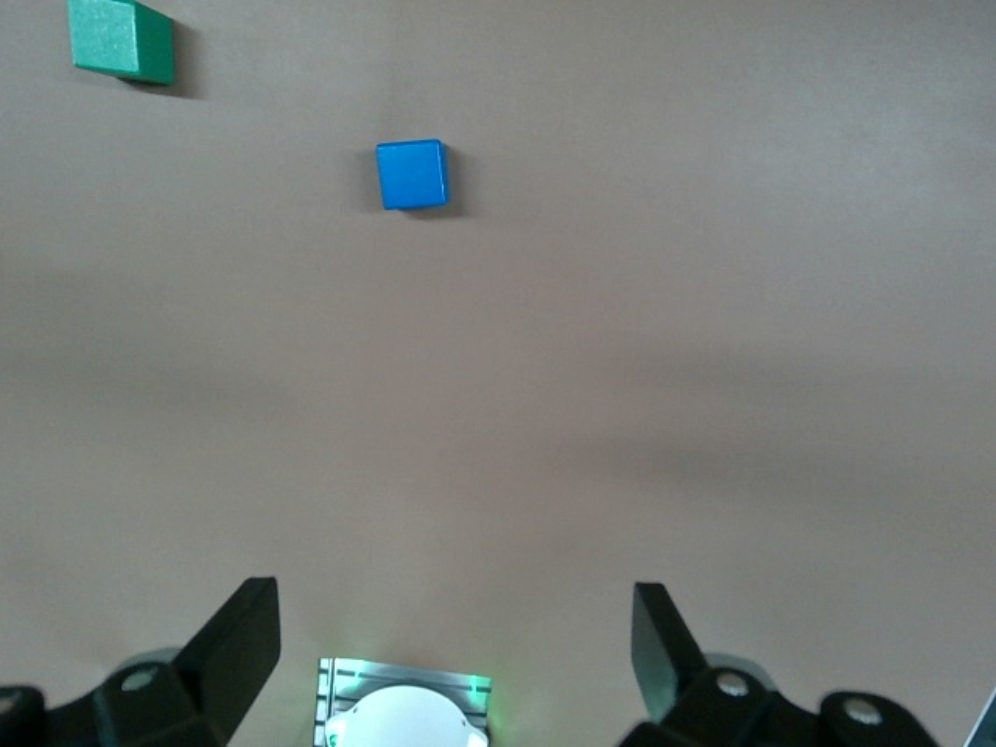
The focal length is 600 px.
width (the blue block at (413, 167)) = 2.1 in
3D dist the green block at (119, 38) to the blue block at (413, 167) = 9.1 in
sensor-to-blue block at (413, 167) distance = 18.4 in
